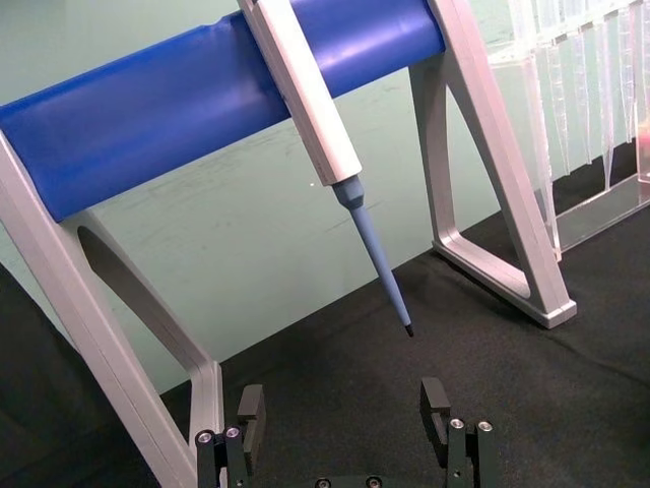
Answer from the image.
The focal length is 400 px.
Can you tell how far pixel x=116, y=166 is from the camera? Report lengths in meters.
0.230m.
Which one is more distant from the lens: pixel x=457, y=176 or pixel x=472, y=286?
Pixel x=457, y=176.
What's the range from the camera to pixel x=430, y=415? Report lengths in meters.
0.159m.
